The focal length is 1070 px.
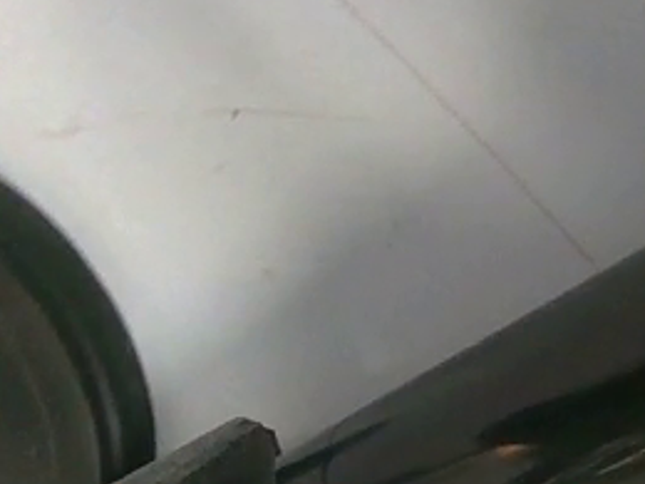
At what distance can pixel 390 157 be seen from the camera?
20.0cm

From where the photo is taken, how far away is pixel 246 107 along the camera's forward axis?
0.702 ft

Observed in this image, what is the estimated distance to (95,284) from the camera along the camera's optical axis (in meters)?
0.25

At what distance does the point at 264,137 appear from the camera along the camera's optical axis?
214mm

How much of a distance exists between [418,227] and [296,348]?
0.04m

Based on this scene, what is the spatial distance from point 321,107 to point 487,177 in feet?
0.11

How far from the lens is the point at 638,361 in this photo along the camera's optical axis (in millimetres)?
148

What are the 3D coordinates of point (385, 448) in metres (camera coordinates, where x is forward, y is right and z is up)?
(0.185, 0.011, -0.035)

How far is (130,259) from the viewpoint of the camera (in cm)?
24.1

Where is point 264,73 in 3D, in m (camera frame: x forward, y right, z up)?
(0.210, -0.009, 0.031)

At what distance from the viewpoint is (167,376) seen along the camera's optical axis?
0.25m

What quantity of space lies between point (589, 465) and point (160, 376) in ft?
0.38

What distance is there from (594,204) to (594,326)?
3.2cm

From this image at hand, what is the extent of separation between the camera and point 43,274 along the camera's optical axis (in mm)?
244

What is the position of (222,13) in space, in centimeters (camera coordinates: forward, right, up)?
(21.1, -1.7, 4.2)

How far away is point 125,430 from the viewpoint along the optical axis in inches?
9.76
